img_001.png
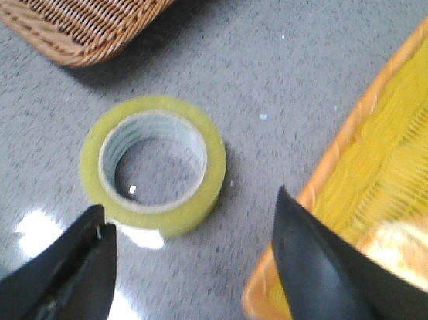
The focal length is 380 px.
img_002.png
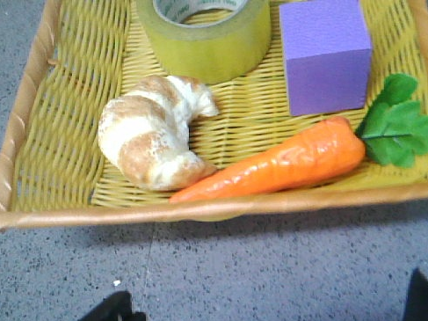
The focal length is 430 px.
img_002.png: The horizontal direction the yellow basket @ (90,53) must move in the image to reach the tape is right.
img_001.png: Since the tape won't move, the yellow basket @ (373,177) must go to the left in the image to meet it.
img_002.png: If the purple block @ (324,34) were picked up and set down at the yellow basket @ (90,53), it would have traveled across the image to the left.
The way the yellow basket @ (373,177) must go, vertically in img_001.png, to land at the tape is up.
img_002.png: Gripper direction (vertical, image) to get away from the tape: down.
